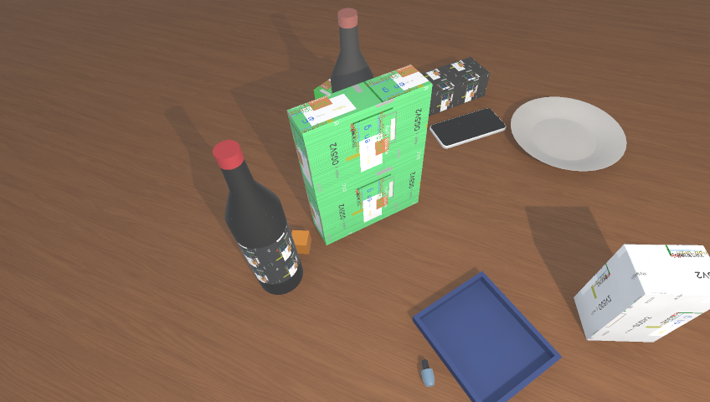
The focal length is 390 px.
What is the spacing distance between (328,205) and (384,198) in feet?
0.371

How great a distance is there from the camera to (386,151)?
0.593 metres

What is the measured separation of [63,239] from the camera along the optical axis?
0.743 meters

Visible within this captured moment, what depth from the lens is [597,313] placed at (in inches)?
21.72

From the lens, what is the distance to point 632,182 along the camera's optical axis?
753 mm

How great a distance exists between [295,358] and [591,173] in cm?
65.1

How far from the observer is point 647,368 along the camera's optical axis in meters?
0.554

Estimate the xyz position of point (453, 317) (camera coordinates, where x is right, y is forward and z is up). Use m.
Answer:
(0.153, 0.609, -0.181)

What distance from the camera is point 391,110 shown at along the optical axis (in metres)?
0.535

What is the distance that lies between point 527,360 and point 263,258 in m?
0.407

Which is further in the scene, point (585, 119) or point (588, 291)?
point (585, 119)

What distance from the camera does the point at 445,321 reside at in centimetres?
60.6

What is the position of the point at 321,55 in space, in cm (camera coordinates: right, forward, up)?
(-9.2, 107.0, 39.6)

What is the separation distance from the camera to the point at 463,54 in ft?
3.402

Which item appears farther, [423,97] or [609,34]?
[609,34]

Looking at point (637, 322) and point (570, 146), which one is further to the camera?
point (570, 146)

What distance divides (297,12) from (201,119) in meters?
0.518
